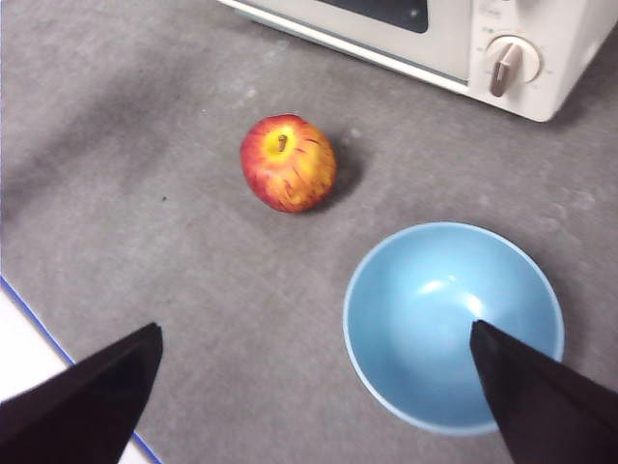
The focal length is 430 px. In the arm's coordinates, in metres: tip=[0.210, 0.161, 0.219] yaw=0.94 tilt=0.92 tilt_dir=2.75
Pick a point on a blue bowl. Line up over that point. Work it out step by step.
Blue bowl: pixel (452, 323)
Going straight down, the gripper lands at: (388, 404)
Gap right in the picture: about 0.041 m
Gap up in the picture: about 0.057 m
Picture right, in the arm's axes = (cos(yaw), sin(yaw)) = (cos(0.94), sin(0.94)) = (0.590, 0.808)
Picture up, in the arm's axes = (-sin(yaw), cos(yaw)) = (-0.808, 0.590)
Move = gap right * picture right + gap up * picture up = 0.041 * (0.590, 0.808) + 0.057 * (-0.808, 0.590) = (-0.022, 0.067) m
Goal = tip + move = (0.210, 0.161) + (-0.022, 0.067) = (0.188, 0.228) m
Distance to move = sqrt((-0.022)^2 + 0.067^2) = 0.071 m
Lined up to begin with (within 0.02 m)? 0.071 >= 0.02, so no
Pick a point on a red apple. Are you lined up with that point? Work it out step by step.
Red apple: pixel (289, 161)
Going straight down, the gripper lands at: (388, 404)
Gap right in the picture: about -0.058 m
Gap up in the picture: about 0.166 m
Picture right, in the arm's axes = (cos(yaw), sin(yaw)) = (cos(0.94), sin(0.94)) = (0.590, 0.808)
Picture up, in the arm's axes = (-sin(yaw), cos(yaw)) = (-0.808, 0.590)
Move = gap right * picture right + gap up * picture up = -0.058 * (0.590, 0.808) + 0.166 * (-0.808, 0.590) = (-0.168, 0.051) m
Goal = tip + move = (0.210, 0.161) + (-0.168, 0.051) = (0.042, 0.212) m
Distance to move = sqrt((-0.168)^2 + 0.051^2) = 0.176 m
Lined up (within 0.02 m)? 0.176 >= 0.02, so no
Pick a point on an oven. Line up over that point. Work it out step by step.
Oven: pixel (454, 39)
Going straight down, the gripper lands at: (388, 404)
Gap right in the picture: about 0.067 m
Gap up in the picture: about 0.235 m
Picture right, in the arm's axes = (cos(yaw), sin(yaw)) = (cos(0.94), sin(0.94)) = (0.590, 0.808)
Picture up, in the arm's axes = (-sin(yaw), cos(yaw)) = (-0.808, 0.590)
Move = gap right * picture right + gap up * picture up = 0.067 * (0.590, 0.808) + 0.235 * (-0.808, 0.590) = (-0.150, 0.193) m
Goal = tip + move = (0.210, 0.161) + (-0.150, 0.193) = (0.060, 0.354) m
Distance to move = sqrt((-0.150)^2 + 0.193^2) = 0.244 m
Lined up to begin with (within 0.02 m)? 0.244 >= 0.02, so no
